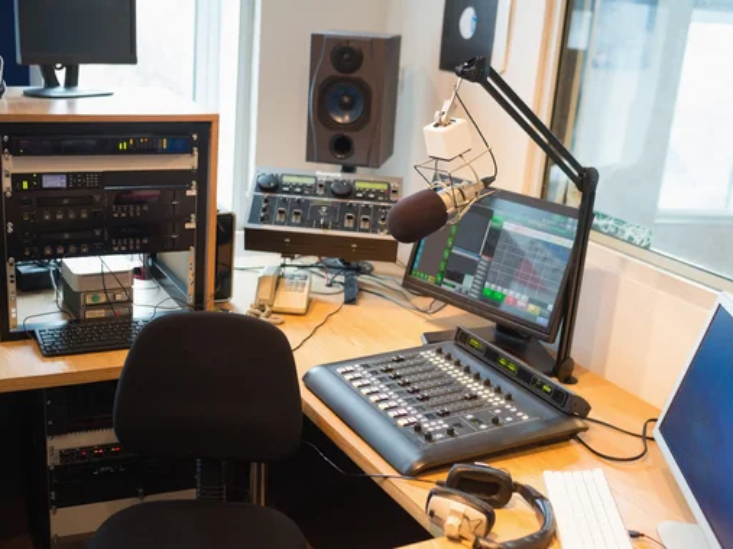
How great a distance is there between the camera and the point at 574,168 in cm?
198

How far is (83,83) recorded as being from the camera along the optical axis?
2.95 metres

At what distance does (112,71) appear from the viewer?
2.99m

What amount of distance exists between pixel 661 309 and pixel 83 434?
137 cm

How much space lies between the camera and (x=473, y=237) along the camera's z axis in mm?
2276

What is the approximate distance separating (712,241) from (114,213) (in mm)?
1355

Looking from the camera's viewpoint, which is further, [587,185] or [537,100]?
[537,100]

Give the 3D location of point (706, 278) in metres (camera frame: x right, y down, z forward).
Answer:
(0.73, 0.01, 1.97)

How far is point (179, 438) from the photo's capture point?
75.0 inches

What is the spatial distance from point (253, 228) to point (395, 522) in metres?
1.01

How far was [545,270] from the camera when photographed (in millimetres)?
2114

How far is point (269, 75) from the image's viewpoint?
293 centimetres

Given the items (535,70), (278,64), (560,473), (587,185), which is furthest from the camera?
(278,64)

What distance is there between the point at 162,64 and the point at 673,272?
1.86 meters

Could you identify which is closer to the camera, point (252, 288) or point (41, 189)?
point (41, 189)

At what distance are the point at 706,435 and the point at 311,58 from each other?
1.59 meters

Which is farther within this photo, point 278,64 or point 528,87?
point 278,64

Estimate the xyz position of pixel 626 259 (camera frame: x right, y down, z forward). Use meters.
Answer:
(0.61, -0.04, 2.14)

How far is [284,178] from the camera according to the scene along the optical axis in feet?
8.37

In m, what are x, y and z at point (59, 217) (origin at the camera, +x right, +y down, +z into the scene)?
(-0.70, -0.13, 2.12)

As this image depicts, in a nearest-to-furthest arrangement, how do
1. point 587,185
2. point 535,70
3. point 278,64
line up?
point 587,185, point 535,70, point 278,64

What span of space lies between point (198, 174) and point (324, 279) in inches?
22.8

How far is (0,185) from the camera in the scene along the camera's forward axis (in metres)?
2.04
